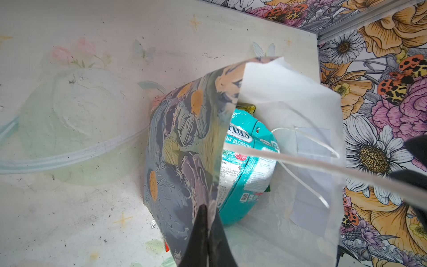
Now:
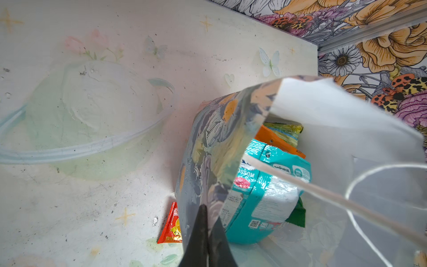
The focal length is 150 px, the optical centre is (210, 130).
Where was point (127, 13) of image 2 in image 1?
[112, 19]
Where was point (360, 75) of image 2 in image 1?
[364, 61]
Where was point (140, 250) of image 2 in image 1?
[140, 253]
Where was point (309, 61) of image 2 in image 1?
[308, 51]
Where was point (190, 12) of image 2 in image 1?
[177, 12]
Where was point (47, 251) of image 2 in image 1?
[47, 257]
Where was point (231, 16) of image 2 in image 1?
[221, 12]
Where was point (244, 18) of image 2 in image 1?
[235, 13]
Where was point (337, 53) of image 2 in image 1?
[338, 40]
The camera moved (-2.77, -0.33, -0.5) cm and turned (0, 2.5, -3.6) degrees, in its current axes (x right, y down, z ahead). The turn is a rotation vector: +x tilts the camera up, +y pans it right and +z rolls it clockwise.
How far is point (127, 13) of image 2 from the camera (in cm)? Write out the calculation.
In image 1: (112, 19)
Lens distortion: small, but non-square pixels can throw off triangulation
Depth ≈ 26.6 cm
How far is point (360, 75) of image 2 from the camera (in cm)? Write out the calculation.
In image 1: (364, 61)
Lens distortion: small, but non-square pixels can throw off triangulation
Depth ≈ 63.1 cm
